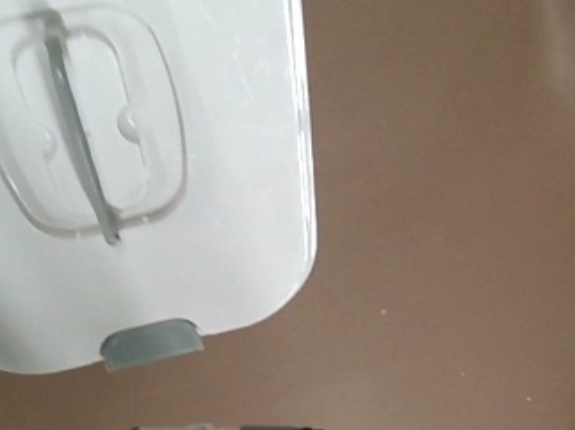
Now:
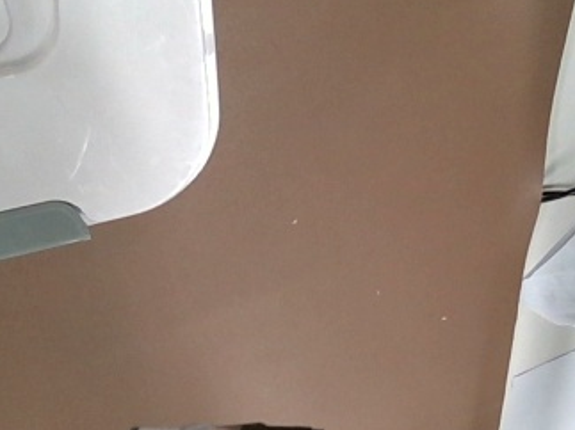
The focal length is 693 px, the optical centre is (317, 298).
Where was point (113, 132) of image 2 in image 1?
[226, 264]
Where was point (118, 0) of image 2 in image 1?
[235, 164]
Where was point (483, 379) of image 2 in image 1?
out of view
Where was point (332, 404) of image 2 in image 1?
out of view
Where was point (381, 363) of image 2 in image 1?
out of view
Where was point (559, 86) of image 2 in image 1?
out of view
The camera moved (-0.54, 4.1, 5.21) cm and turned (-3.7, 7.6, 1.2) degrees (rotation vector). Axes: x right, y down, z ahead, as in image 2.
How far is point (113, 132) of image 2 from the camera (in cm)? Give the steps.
In image 1: (226, 264)
Lens distortion: small
With the camera's turn undone = (226, 264) rotated by (3.7, -7.6, -1.2) degrees = (128, 220)
Shift in y = 220 - 132 = 88 px
Pixels from centre = 220 - 298 = -78 px
Depth = (focal length * move down - pixels from centre * move ahead) / shift = (693 * 4.1 - (-78) * 5.21) / 88 = (2841.3 - (-406.38)) / 88 = 3247.68 / 88 = 36.9 cm
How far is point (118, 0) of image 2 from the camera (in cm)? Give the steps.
In image 1: (235, 164)
Lens distortion: small
With the camera's turn undone = (235, 164) rotated by (3.7, -7.6, -1.2) degrees = (134, 116)
Shift in y = 116 - 0 = 116 px
Pixels from centre = 116 - 298 = -182 px
Depth = (focal length * move down - pixels from centre * move ahead) / shift = (693 * 4.1 - (-182) * 5.21) / 116 = (2841.3 - (-948.22)) / 116 = 3789.52 / 116 = 32.7 cm
